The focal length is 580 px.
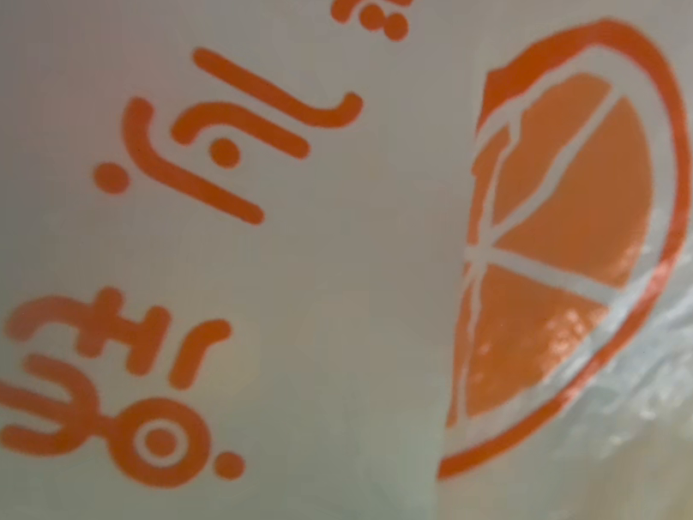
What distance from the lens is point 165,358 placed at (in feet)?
0.499

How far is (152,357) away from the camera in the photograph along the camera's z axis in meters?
0.152

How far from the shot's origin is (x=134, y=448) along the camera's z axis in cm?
15.2

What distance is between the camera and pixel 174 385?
152mm

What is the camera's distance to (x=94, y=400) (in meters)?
0.151

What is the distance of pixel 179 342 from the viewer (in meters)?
0.153

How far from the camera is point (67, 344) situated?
15.2 centimetres
